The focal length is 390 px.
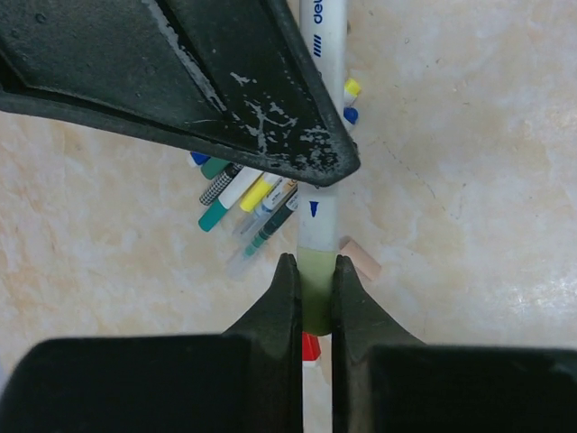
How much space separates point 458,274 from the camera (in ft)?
0.806

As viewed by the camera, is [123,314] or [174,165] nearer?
[174,165]

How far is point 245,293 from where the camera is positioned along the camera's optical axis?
1.066ft

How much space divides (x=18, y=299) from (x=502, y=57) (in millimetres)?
538

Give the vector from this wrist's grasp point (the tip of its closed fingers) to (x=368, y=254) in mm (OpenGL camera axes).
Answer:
(44, -8, -121)

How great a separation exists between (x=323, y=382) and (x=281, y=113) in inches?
2.71

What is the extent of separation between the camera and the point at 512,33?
204 millimetres

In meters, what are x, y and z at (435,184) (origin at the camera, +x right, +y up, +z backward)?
(0.093, 0.020, -0.240)

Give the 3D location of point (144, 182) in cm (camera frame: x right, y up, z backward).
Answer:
(-12.3, 2.9, -34.7)

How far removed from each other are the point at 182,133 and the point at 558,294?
0.238m

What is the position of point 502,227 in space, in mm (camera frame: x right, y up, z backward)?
(131, -7, -228)

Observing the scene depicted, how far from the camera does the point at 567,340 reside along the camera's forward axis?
0.225 metres

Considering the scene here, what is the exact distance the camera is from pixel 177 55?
0.276 ft

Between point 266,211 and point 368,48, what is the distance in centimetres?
13.0

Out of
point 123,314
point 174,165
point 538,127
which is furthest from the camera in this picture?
point 123,314

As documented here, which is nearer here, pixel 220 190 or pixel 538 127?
pixel 538 127

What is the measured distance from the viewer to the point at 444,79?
225mm

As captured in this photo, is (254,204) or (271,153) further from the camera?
(254,204)

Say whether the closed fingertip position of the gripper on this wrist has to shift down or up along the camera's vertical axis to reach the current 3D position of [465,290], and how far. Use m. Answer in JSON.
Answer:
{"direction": "down", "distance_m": 0.029}

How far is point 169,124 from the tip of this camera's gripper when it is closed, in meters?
0.081

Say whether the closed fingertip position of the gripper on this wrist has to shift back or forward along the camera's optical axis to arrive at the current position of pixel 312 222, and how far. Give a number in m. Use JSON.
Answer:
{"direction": "back", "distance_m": 0.034}

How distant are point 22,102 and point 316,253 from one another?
79 mm

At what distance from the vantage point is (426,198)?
24.4cm

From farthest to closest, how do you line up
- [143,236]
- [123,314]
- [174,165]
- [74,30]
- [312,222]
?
1. [123,314]
2. [143,236]
3. [174,165]
4. [312,222]
5. [74,30]

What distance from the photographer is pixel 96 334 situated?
42.3 cm

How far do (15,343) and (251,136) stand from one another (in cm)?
54.3

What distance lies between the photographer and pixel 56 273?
43.0 centimetres
